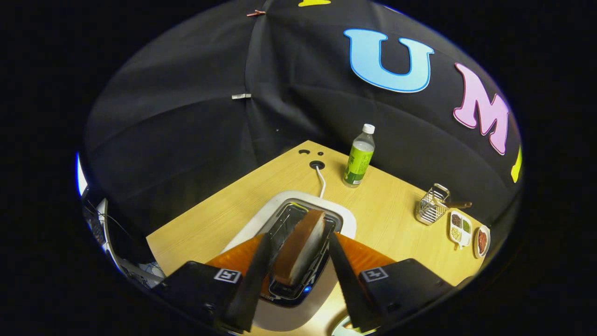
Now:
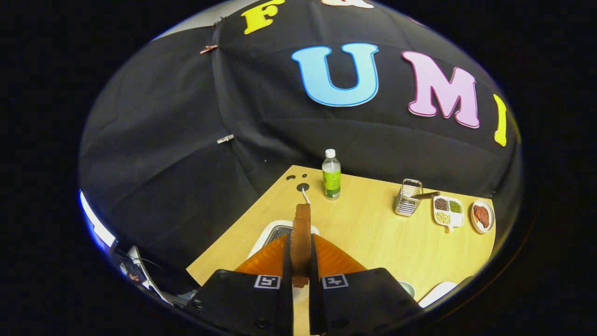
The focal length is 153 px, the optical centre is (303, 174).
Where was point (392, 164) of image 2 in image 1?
[419, 166]
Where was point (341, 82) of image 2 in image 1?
[391, 66]
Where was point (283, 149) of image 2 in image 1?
[303, 121]
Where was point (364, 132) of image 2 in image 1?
[401, 122]
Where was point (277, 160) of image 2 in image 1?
[291, 132]
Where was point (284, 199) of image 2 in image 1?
[292, 174]
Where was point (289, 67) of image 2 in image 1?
[339, 40]
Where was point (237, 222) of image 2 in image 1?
[225, 190]
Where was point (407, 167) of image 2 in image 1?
[431, 173]
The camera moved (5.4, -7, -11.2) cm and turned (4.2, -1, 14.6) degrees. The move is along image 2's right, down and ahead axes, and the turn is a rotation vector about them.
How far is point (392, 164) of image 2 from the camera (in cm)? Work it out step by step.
In image 1: (419, 166)
Lens distortion: too large to triangulate
Estimated depth ≈ 58.0 cm
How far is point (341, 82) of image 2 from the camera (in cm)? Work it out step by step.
In image 1: (391, 66)
Lens distortion: too large to triangulate
Estimated depth ≈ 46.2 cm
